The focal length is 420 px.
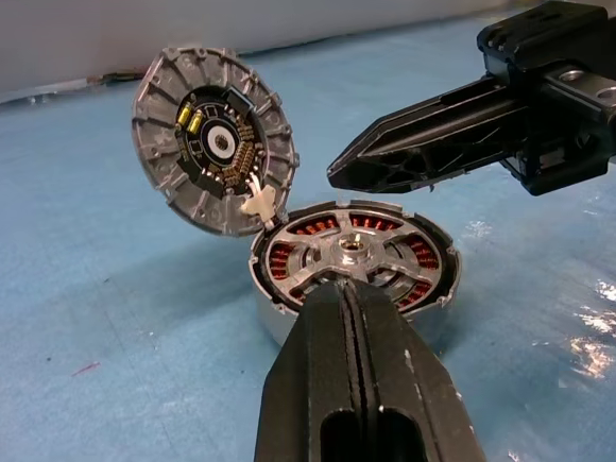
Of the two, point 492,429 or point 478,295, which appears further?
point 478,295

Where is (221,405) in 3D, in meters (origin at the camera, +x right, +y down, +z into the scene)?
(-0.034, 0.070, 0.164)

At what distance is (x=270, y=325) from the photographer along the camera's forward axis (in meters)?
0.176

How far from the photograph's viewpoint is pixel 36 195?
0.296m

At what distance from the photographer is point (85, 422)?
15.8 centimetres

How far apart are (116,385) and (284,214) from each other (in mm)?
107

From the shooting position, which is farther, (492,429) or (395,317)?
(492,429)

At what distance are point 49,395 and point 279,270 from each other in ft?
0.354

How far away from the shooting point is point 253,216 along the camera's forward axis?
20.1 cm

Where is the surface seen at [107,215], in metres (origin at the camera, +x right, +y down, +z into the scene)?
(-0.133, -0.010, 0.275)

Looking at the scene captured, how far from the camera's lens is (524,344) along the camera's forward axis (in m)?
0.187

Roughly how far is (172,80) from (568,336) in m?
0.210

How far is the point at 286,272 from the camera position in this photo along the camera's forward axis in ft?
0.593

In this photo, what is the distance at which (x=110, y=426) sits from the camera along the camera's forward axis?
15.7 cm

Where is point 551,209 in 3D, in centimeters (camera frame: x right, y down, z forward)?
(16.2, -1.4, 27.6)

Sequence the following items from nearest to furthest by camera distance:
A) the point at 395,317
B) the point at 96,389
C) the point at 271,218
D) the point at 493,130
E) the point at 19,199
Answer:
the point at 395,317
the point at 493,130
the point at 96,389
the point at 271,218
the point at 19,199

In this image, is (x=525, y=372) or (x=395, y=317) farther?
(x=525, y=372)

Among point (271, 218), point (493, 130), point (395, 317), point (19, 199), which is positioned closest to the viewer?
point (395, 317)

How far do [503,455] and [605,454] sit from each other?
3.7 centimetres

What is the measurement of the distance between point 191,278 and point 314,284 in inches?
3.30

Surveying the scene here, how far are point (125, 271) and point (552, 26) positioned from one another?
22.2cm

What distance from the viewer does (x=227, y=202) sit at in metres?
0.192

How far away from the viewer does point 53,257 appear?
0.240 m
